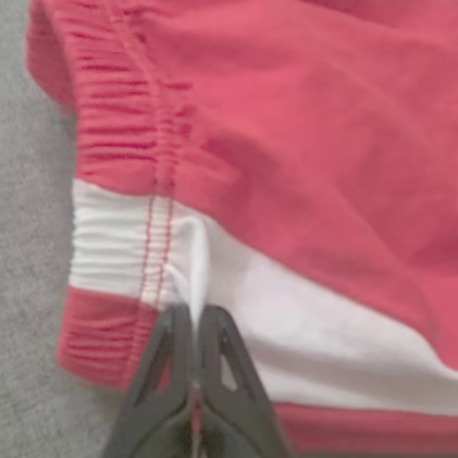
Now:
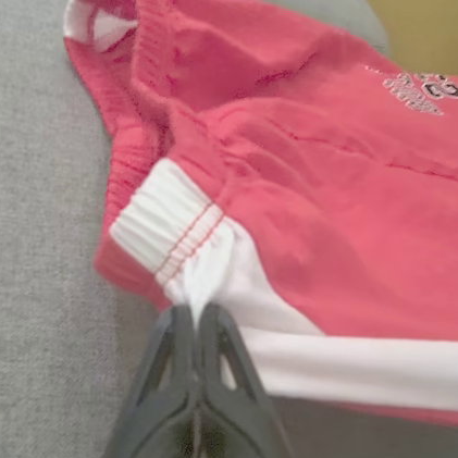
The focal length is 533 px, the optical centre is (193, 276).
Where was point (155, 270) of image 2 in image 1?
moved
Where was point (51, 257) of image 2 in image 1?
out of view
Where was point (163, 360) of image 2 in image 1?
on the gripper
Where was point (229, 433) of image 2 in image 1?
on the gripper
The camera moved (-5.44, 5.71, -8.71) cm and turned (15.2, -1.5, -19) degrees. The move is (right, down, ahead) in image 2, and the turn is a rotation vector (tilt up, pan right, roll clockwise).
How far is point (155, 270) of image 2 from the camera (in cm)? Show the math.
In image 1: it moved, so can't triangulate
Depth ~ 11.0 cm
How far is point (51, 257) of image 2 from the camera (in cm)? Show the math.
In image 1: out of view, so can't triangulate
Depth ~ 16.8 cm
